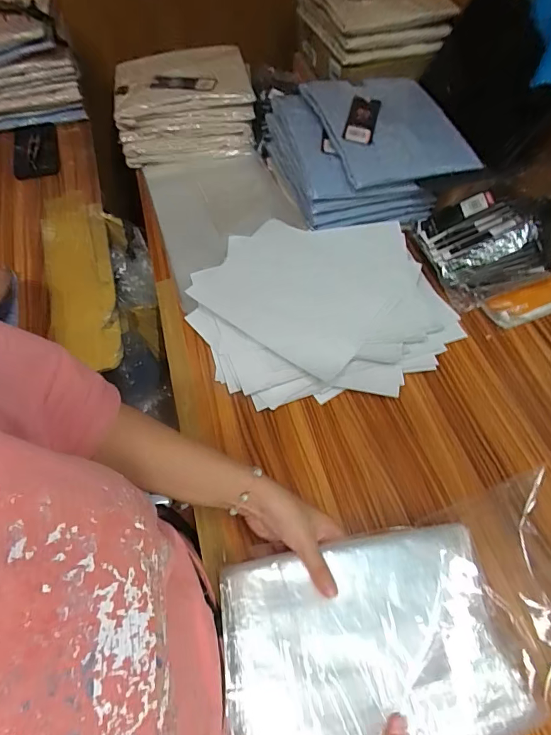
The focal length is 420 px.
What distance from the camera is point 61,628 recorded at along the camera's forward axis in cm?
17.4

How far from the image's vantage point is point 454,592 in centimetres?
36.4

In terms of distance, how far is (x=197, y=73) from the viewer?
0.798 metres

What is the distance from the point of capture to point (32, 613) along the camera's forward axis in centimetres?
16.7

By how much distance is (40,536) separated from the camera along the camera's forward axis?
0.597ft

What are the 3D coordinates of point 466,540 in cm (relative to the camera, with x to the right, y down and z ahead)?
(20.0, 18.1, 44.5)

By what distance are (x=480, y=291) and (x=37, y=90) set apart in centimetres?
94.4

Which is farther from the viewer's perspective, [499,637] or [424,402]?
[424,402]

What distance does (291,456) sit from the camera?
0.542 metres

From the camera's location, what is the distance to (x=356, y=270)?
0.641 m

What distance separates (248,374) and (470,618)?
35.5 centimetres

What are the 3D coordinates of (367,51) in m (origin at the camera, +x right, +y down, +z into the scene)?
(0.165, -0.564, 0.759)

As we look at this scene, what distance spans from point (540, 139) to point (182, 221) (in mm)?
771

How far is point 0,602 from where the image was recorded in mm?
160

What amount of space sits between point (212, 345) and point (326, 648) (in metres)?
0.391

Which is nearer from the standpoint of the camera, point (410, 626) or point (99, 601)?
point (99, 601)

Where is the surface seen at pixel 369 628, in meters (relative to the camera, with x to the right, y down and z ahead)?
(0.085, 0.236, 0.385)

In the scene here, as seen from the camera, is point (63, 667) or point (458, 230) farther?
point (458, 230)

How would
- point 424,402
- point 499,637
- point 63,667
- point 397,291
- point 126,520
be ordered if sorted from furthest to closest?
point 397,291 → point 424,402 → point 499,637 → point 126,520 → point 63,667

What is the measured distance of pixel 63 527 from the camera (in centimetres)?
19.1

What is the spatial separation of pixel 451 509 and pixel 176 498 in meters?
0.285

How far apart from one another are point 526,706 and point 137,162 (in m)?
0.967

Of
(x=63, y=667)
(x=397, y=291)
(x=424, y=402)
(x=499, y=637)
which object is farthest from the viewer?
(x=397, y=291)
